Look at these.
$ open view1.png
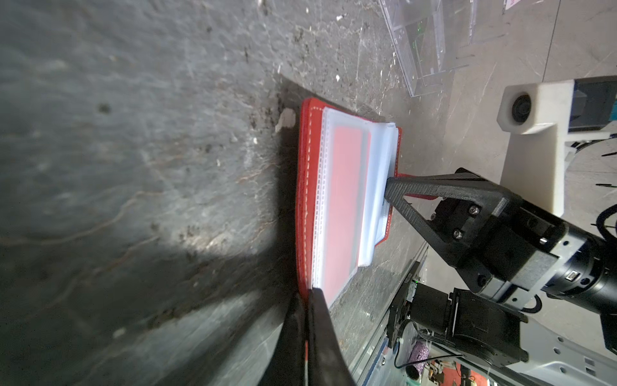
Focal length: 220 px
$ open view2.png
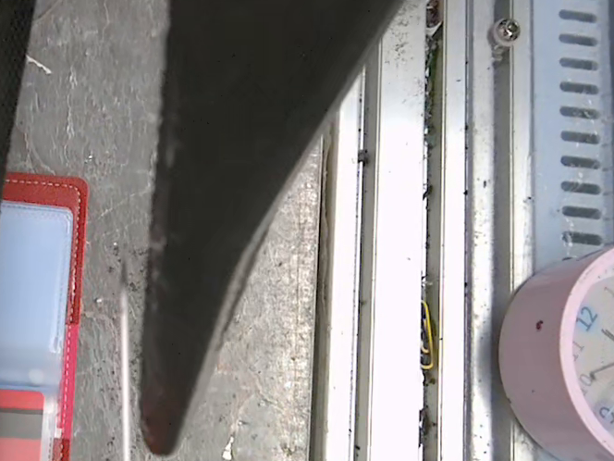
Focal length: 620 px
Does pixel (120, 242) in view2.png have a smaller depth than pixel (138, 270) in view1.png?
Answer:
no
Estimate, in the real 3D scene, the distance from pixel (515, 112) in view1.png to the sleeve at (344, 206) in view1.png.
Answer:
15.9 cm
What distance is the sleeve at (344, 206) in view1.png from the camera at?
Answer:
11.3 cm
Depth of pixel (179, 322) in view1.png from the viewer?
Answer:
6.5 cm
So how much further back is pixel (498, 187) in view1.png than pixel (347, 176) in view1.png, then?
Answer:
4.6 cm
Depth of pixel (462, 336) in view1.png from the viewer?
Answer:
31.4 cm
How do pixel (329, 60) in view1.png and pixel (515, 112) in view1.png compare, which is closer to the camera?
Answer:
pixel (329, 60) in view1.png
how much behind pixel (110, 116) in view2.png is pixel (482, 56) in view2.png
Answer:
5.9 cm
